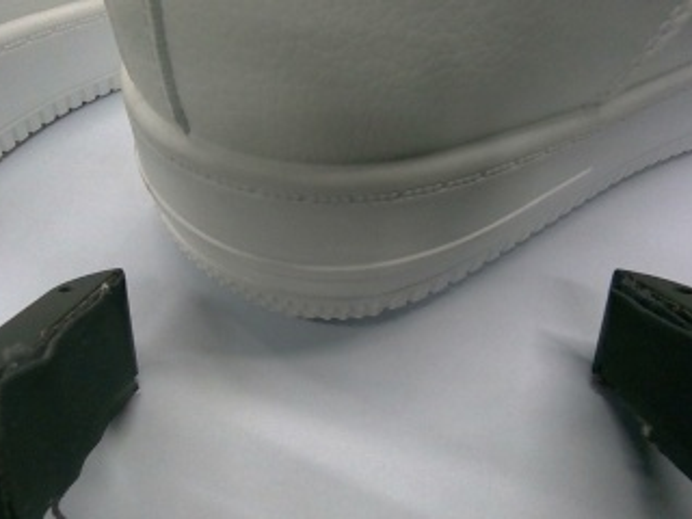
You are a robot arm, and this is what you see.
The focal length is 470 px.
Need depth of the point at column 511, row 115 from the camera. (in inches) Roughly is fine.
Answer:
Roughly 3 inches.
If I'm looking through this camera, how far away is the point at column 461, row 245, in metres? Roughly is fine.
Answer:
Roughly 0.10 metres.
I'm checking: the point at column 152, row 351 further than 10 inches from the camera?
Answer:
No.
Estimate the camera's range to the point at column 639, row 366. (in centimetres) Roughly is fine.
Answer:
Roughly 8 centimetres.
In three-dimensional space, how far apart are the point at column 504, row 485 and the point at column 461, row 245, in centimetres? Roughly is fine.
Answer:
Roughly 5 centimetres.
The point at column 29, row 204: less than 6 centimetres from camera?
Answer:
No.
